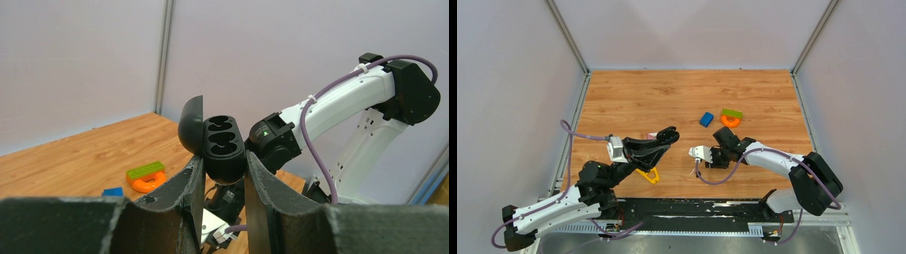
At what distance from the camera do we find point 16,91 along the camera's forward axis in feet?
1.881

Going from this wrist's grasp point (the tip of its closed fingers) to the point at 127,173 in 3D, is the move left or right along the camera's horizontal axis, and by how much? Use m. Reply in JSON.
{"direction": "left", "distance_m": 0.255}

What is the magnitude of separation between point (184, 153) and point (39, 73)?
45.8 cm

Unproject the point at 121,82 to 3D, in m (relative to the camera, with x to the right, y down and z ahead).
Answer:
(-0.396, -0.172, 0.843)

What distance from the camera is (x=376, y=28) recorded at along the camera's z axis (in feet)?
2.073

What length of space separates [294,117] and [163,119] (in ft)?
2.364

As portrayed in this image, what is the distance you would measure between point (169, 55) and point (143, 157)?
47.8cm

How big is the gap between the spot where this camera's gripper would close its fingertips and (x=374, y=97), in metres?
0.332

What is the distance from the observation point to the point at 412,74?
13.79 inches

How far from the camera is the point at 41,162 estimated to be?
0.588 m

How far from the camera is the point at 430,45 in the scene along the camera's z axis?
1.943ft

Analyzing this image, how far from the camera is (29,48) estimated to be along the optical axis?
22.25 inches

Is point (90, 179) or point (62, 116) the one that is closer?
point (90, 179)

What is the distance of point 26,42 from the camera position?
555 mm

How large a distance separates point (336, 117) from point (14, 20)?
724 mm

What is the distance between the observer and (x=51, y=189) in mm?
517

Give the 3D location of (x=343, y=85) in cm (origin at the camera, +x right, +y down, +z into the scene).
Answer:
(19.1, -7.3, 37.9)

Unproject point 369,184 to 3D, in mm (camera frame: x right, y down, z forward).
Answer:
(468, 184, 755)

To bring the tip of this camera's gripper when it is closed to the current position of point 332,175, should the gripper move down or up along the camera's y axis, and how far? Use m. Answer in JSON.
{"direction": "down", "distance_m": 0.078}

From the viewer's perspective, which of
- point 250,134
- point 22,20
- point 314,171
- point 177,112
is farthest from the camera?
point 177,112

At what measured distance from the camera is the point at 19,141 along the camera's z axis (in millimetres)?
617

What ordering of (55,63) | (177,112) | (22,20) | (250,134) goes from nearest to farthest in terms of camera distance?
(250,134), (22,20), (55,63), (177,112)

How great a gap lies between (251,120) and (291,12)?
1.272ft

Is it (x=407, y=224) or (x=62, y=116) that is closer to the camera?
(x=407, y=224)

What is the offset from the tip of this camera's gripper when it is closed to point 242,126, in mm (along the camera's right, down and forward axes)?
(55, -29, 755)

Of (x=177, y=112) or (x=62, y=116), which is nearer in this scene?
(x=62, y=116)

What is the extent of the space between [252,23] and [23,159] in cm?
77.6
